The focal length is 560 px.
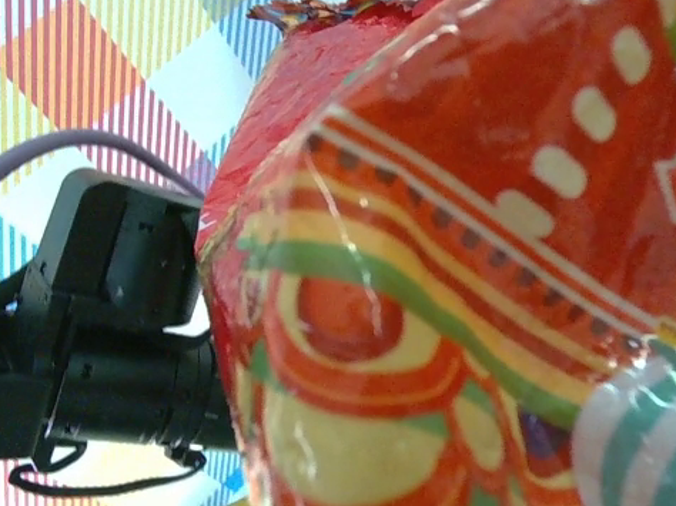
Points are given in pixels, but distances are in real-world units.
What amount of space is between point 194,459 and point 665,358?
0.887ft

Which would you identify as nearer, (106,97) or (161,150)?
(106,97)

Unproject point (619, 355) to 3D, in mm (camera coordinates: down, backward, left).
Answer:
(13, -68, -35)

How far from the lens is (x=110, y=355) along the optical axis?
0.839ft

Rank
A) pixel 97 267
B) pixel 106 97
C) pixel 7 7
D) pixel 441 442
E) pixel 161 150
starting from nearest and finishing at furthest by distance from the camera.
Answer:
pixel 441 442 → pixel 97 267 → pixel 7 7 → pixel 106 97 → pixel 161 150

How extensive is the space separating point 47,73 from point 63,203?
0.301 meters

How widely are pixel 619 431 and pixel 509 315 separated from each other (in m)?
0.018

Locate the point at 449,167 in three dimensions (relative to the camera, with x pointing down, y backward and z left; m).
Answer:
(-0.011, -0.069, -0.014)

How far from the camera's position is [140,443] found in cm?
27.2

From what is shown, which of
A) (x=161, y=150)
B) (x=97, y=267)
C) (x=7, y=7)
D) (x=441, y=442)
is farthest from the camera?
(x=161, y=150)

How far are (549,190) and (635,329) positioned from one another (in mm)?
21

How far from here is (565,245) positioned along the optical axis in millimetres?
70

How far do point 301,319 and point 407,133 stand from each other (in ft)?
0.085

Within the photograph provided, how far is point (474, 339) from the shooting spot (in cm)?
6.7

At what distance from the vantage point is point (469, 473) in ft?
0.194

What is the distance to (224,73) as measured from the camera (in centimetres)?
56.9

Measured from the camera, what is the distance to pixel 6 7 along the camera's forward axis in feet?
1.502

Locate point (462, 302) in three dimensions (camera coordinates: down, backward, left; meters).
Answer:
(0.006, -0.067, -0.015)

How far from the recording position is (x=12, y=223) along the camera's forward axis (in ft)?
1.594

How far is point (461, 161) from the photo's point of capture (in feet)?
0.226

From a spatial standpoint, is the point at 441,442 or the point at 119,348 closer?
the point at 441,442

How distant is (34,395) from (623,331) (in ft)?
0.746

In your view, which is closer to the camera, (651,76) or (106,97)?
(651,76)
